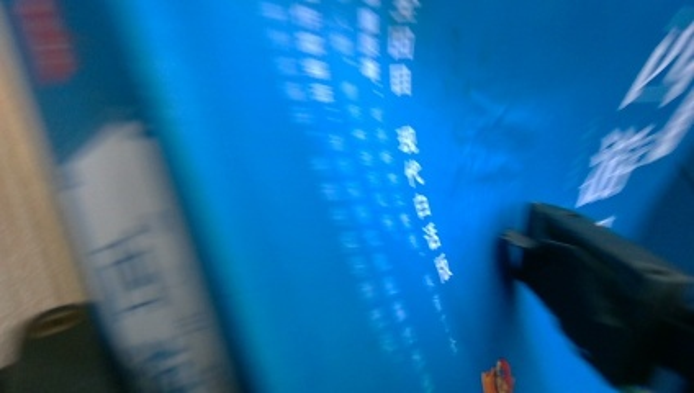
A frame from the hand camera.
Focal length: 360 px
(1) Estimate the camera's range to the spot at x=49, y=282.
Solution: 7.4 cm or so.
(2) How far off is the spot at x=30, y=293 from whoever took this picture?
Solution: Its depth is about 7.1 cm.
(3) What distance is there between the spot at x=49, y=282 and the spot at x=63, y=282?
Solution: Best guess: 0.2 cm.
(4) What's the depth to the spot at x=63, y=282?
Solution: About 7.5 cm.
